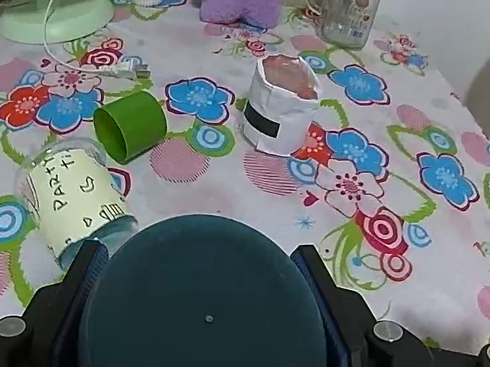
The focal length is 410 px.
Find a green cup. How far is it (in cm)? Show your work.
Position in the image: (131, 123)
Opposite edges: (117, 99), (143, 151)
Size in the image = sqrt((143 - 117)**2 + (151 - 99)**2) = 58 px
Real size ~ 5.0 cm
Distance from the camera = focal length * real size / size in the image = 410 * 5.0 / 58 = 35.3 cm
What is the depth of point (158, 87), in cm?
44.9
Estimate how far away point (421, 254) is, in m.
0.306
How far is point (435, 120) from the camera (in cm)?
45.6
